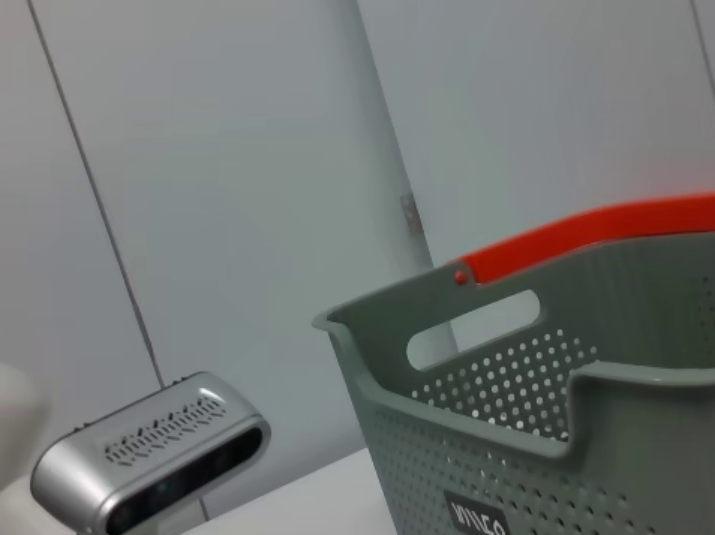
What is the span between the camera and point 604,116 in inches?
26.67

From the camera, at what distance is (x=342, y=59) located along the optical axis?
3.005 ft

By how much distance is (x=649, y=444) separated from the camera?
1.040 ft

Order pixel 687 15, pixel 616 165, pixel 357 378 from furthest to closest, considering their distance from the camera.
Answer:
pixel 616 165 → pixel 687 15 → pixel 357 378

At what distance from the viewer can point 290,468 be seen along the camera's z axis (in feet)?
2.99

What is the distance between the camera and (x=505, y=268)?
651mm

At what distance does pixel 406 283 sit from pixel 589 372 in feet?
1.00

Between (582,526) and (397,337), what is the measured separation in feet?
0.86

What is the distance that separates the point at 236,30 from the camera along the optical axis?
874mm

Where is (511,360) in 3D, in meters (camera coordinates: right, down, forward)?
(0.110, 0.066, 0.651)

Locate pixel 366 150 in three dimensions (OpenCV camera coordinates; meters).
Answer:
(0.009, -0.120, 0.930)

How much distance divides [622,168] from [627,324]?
11.5 centimetres

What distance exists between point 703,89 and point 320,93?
41.1 centimetres

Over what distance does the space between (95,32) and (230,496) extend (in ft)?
1.50

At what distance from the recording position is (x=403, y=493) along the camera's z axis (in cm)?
52.5

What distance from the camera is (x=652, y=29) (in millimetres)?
616

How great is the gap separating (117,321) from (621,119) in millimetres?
476

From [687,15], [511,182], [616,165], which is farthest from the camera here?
[511,182]

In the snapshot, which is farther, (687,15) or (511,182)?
(511,182)

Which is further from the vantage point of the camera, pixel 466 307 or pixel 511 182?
pixel 511 182

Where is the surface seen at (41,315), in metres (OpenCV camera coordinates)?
(-0.286, 0.043, 0.814)

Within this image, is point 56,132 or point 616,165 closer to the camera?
point 616,165

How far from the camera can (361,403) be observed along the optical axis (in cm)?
53.7
